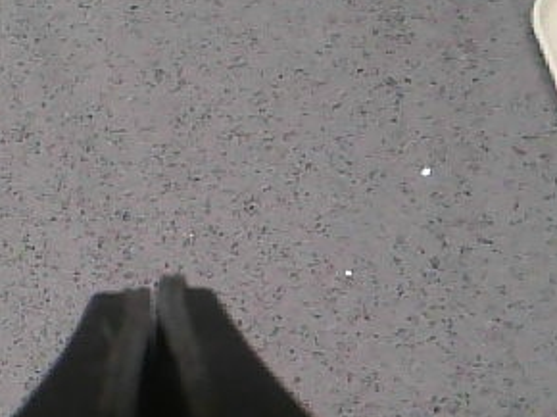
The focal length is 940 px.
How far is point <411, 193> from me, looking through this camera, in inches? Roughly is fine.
about 17 inches
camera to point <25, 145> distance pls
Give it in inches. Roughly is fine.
about 19 inches
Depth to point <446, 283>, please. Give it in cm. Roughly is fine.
about 42 centimeters
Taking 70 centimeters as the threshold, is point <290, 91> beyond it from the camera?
no
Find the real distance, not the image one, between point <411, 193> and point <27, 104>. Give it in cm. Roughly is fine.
about 21 centimeters
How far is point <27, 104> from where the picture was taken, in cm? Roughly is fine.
about 50 centimeters
